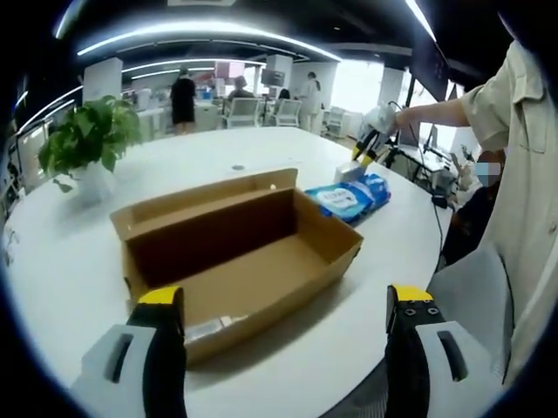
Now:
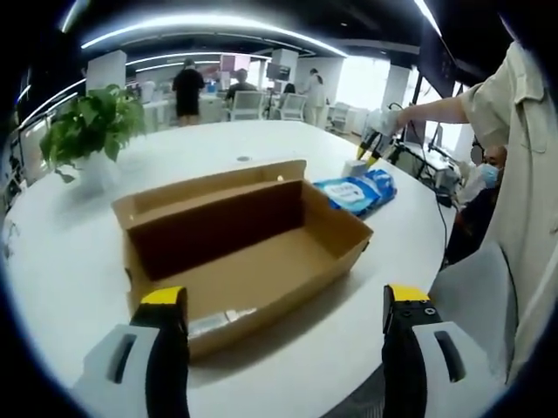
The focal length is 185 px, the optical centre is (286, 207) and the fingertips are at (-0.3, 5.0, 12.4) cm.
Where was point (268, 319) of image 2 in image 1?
[262, 324]
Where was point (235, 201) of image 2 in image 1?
[230, 211]
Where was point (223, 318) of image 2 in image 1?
[218, 324]
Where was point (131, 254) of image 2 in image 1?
[129, 264]
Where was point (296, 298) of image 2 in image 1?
[290, 302]
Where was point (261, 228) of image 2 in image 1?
[255, 236]
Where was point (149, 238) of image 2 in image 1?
[147, 248]
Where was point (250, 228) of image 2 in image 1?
[244, 236]
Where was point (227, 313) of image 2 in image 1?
[222, 319]
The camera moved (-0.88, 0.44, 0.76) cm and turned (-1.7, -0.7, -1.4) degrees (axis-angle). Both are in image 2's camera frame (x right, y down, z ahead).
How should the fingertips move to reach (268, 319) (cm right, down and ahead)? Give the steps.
In image 1: (262, 324)
Lens distortion: too large to triangulate
Depth ≈ 17.1 cm
Right of the camera ≈ -1.8 cm
Down from the camera ≈ 11.9 cm
From the fingertips = (right, down, depth) − fingertips = (-1.8, 11.9, 17.1) − (-0.3, 5.0, 12.4) = (-1.5, 6.9, 4.7) cm
Between the fingers? no
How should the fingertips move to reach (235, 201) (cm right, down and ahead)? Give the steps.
In image 1: (230, 211)
Lens distortion: small
With the camera's turn undone = (230, 211) rotated by (1.7, 0.7, 1.4) degrees = (232, 204)
Parallax in x = 232 − 235 = -3 px, too small to triangulate
Depth ≈ 25.5 cm
Right of the camera = (x − centre x) × depth / focal length = (235 − 286) × 25.5 / 185 = -7.0 cm
Down from the camera = (y − centre y) × depth / focal length = (201 − 207) × 25.5 / 185 = -0.8 cm
From the fingertips = (right, down, depth) − fingertips = (-7.0, -0.8, 25.5) − (-0.3, 5.0, 12.4) = (-6.7, -5.8, 13.1) cm
Between the fingers? no
